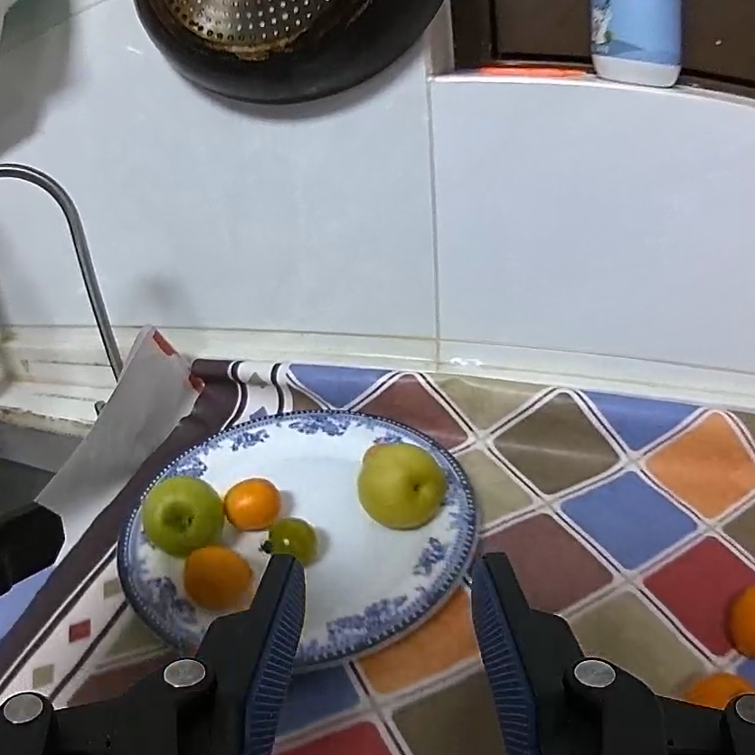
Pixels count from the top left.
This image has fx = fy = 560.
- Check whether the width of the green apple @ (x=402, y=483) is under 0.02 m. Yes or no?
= no
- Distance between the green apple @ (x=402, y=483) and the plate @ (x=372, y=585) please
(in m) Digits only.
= 0.059
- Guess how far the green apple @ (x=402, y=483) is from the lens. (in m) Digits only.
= 0.308
